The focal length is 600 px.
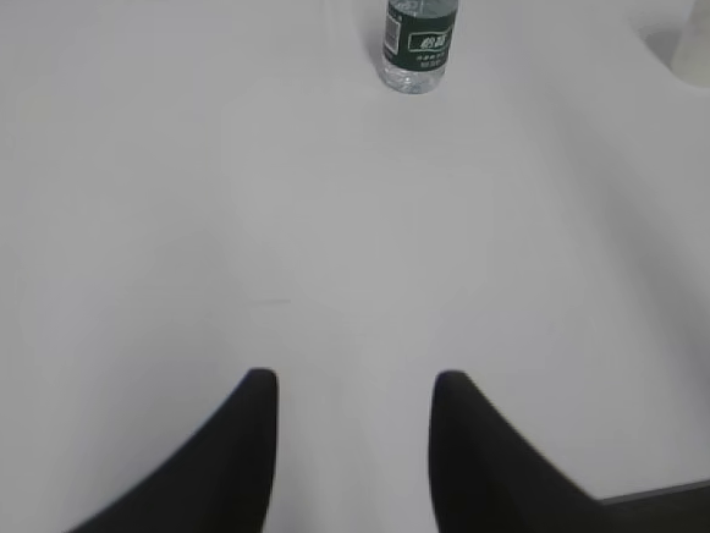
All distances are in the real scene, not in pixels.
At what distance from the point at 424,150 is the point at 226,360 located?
24.4cm

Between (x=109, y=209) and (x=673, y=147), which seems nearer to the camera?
(x=109, y=209)

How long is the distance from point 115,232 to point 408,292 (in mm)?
214

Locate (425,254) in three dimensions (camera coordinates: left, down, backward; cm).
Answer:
(-5.1, -0.8, -43.2)

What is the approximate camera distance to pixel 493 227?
45.1 centimetres

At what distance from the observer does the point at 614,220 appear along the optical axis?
0.461m

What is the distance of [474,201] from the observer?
46.8 cm

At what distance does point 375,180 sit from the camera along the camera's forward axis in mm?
478

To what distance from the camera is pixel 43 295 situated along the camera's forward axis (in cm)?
39.7

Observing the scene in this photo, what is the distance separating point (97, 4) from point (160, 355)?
17.25 inches

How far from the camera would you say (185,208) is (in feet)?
1.474

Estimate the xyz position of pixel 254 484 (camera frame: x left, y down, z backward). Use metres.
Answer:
(0.015, 0.033, -0.094)

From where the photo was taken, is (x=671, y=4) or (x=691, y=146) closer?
(x=691, y=146)

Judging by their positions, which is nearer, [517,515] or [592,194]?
[517,515]

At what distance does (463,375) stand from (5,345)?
28.2 centimetres

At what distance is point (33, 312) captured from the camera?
389 millimetres

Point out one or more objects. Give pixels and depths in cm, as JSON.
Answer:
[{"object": "bottle", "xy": [419, 33], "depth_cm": 50.4}, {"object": "cup", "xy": [709, 33], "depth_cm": 54.1}]

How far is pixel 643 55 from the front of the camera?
60.5 cm
